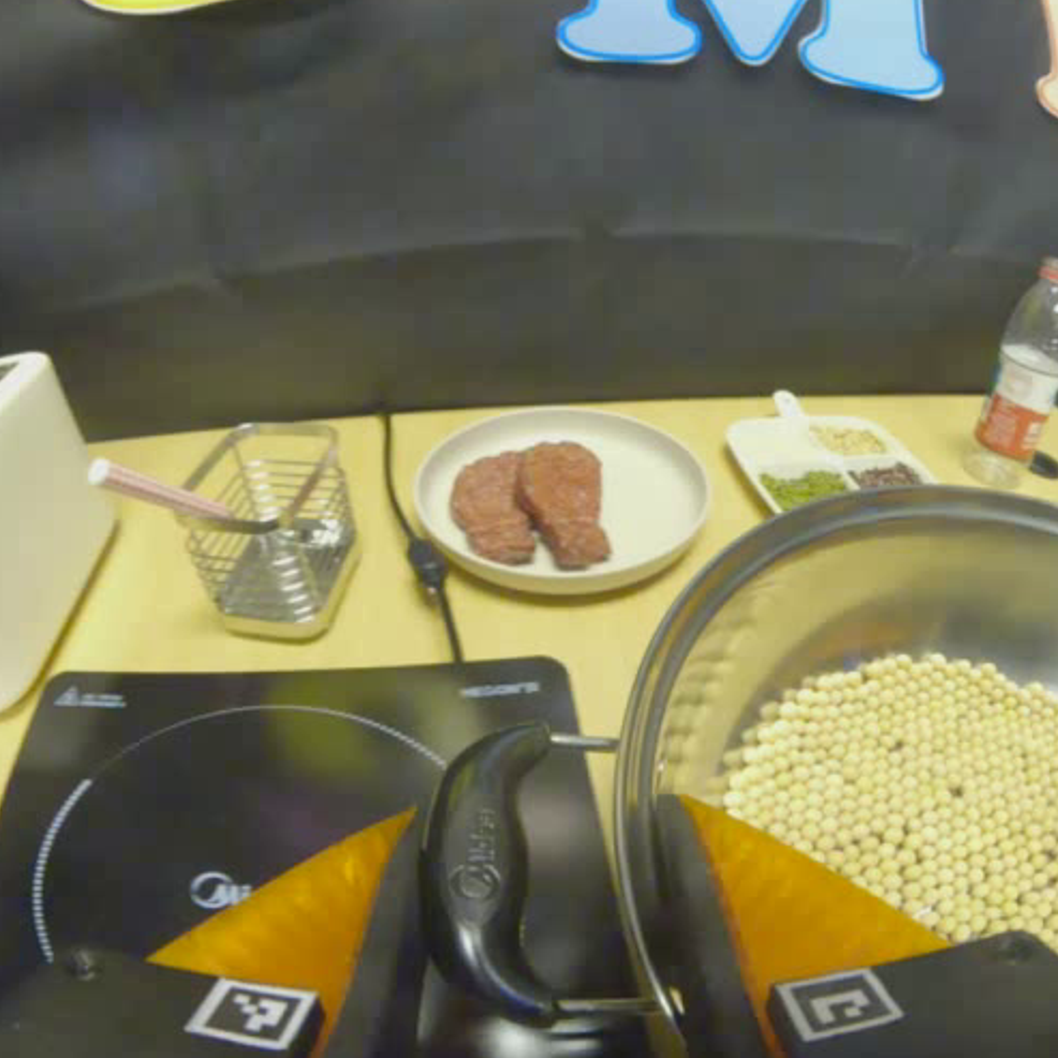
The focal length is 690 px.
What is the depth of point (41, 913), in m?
0.177
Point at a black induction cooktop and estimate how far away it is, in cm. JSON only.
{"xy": [196, 777], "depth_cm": 24.9}
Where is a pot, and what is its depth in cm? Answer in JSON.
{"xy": [921, 569], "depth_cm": 22.5}
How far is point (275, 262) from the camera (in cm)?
47.4
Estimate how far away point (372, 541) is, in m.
0.443
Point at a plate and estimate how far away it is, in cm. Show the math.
Position in the image: (653, 477)
Endpoints: (417, 501), (707, 501)
Apparent span = 707 − 417 = 290 px
Physical span ≈ 19.2 cm
Depth = focal length × physical span / apparent span = 690 × 19.2 / 290 = 45.7 cm
